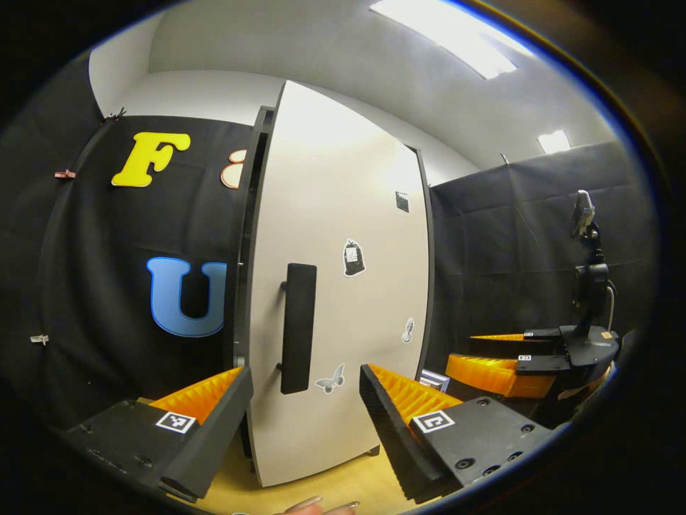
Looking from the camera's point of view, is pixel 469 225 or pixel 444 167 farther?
pixel 444 167

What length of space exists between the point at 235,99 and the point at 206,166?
0.633 meters

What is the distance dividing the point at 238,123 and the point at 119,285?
0.953m

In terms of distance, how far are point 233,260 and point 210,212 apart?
1.767 feet

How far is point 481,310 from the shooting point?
115.1 centimetres

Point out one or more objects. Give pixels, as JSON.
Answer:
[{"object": "black vertical handle", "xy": [297, 327]}]

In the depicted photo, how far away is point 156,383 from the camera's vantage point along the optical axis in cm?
48.6

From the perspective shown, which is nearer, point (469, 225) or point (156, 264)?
point (156, 264)

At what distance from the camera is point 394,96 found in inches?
57.69

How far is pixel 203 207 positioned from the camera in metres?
0.692

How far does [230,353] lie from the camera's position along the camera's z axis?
11.02 inches

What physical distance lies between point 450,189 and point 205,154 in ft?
4.876

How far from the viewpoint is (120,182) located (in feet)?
1.647

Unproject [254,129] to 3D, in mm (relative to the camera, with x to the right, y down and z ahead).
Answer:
(-154, -278, 344)

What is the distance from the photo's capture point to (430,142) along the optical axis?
6.190 ft

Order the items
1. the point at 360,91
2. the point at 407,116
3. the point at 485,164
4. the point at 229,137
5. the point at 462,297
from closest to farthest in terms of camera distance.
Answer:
the point at 229,137, the point at 462,297, the point at 360,91, the point at 407,116, the point at 485,164

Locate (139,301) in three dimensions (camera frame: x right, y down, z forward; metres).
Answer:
(-0.658, 0.167, 0.517)

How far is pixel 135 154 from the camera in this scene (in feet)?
1.769
